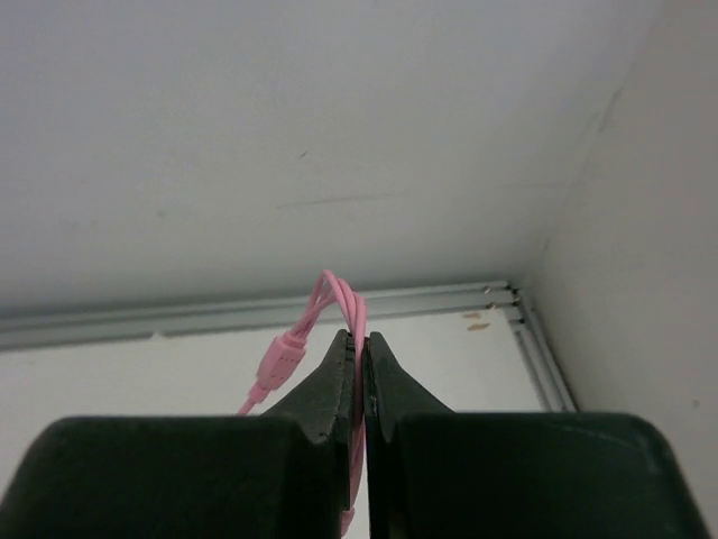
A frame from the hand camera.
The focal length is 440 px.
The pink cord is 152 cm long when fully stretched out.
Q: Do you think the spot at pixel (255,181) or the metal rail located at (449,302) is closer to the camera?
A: the spot at pixel (255,181)
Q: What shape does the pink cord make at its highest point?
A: A bent loop
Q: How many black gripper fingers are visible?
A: There are two black gripper fingers.
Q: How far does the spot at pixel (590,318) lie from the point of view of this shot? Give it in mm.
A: 534 mm
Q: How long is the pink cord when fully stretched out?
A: 152 cm
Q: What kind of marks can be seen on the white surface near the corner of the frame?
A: Small brownish patches
